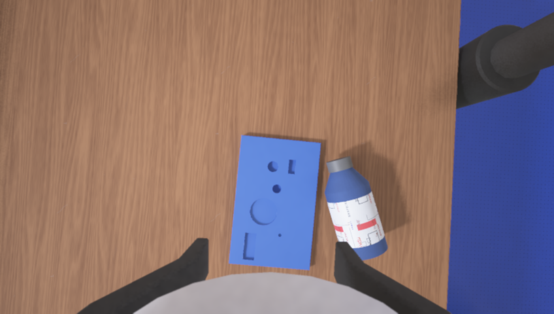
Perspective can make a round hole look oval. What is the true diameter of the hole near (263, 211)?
About 0.035m.

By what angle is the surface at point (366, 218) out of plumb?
About 79°.

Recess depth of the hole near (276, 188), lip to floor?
About 0.008m.

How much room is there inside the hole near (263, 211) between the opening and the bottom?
About 0.003m.

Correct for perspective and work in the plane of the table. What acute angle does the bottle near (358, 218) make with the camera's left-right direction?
About 74°.

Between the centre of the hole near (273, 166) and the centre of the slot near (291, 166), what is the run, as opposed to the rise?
About 0.024m.

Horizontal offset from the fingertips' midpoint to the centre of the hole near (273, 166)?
About 0.045m.

